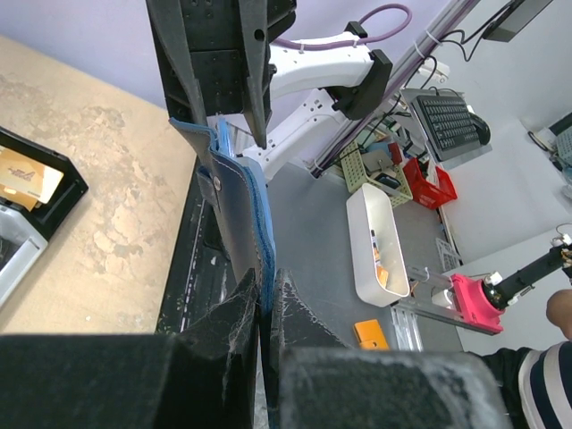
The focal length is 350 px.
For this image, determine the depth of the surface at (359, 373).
Around 0.031 m.

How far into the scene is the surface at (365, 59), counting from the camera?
Around 0.484 m.

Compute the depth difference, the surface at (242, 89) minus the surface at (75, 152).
Around -0.375 m.

